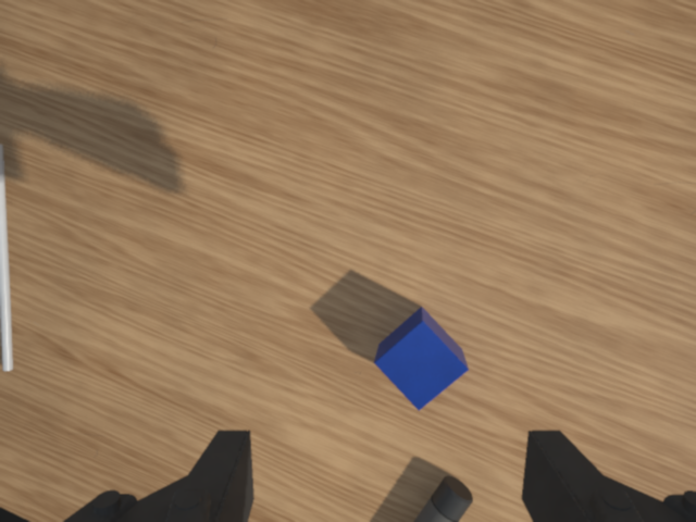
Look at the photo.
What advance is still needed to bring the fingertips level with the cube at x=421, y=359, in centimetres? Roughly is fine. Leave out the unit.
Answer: 10
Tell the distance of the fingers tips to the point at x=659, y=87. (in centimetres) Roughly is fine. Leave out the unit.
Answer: 21
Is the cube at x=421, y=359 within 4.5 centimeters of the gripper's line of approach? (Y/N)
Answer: Y
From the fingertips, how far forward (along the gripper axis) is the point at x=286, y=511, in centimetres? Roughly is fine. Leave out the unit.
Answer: 13
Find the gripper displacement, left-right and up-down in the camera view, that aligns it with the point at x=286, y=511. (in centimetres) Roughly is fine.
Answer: left 5, then down 13
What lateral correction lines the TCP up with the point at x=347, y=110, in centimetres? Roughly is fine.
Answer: left 1
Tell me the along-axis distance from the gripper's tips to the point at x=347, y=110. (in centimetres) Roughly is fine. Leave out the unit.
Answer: 15
